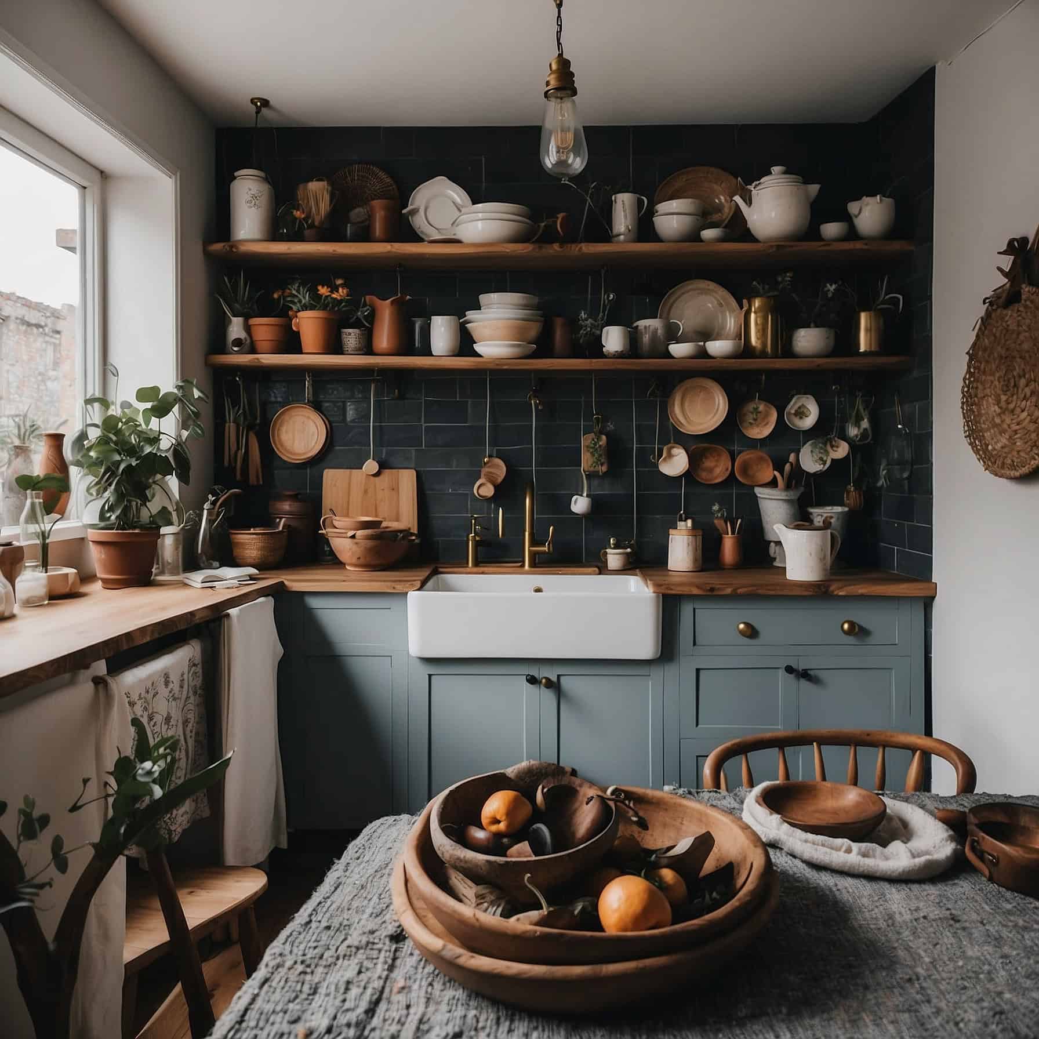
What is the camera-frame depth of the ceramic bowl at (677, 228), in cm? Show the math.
Edges: (653, 225), (702, 224)
Real size across the view ≈ 18.1 cm
Apparent size = √((702 − 653)² + (225 − 224)²) = 49 px
Focal length ≈ 860 px
Depth = focal length × real size / apparent size = 860 × 18.1 / 49 = 317.7 cm
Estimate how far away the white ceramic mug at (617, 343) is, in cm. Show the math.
Edges: (616, 325), (616, 357)
Real size across the view ≈ 11.8 cm
Apparent size = 357 − 325 = 32 px
Depth = focal length × real size / apparent size = 860 × 11.8 / 32 = 317.1 cm
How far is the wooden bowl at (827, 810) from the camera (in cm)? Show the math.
Edges: (752, 793), (885, 816)
Real size across the view ≈ 17.9 cm
Apparent size = √((885 − 752)² + (816 − 793)²) = 135 px
Depth = focal length × real size / apparent size = 860 × 17.9 / 135 = 114.0 cm
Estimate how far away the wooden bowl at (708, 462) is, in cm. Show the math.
Edges: (689, 464), (732, 464)
Real size across the view ≈ 17.3 cm
Apparent size = 732 − 689 = 43 px
Depth = focal length × real size / apparent size = 860 × 17.3 / 43 = 346.0 cm
